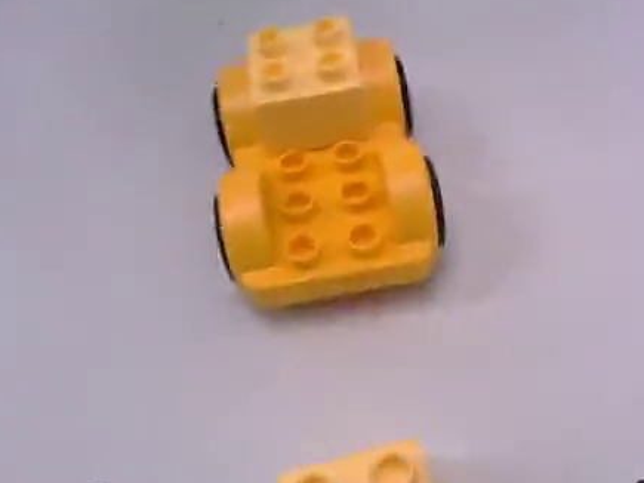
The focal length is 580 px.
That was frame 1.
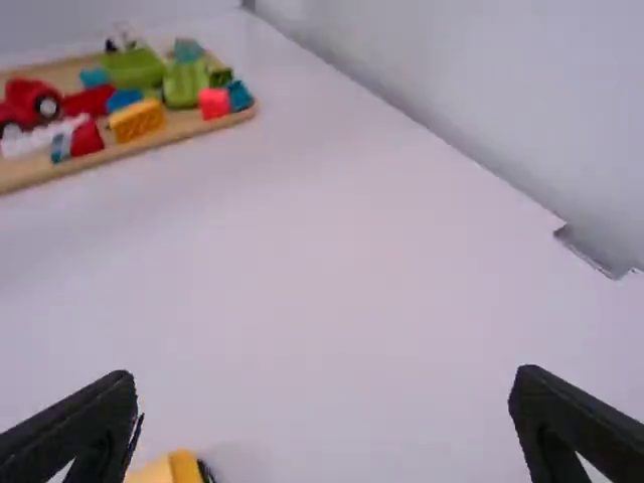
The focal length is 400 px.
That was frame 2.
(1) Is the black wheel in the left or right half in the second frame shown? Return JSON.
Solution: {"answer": "left"}
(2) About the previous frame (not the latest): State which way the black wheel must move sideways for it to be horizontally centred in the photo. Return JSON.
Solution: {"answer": "left"}
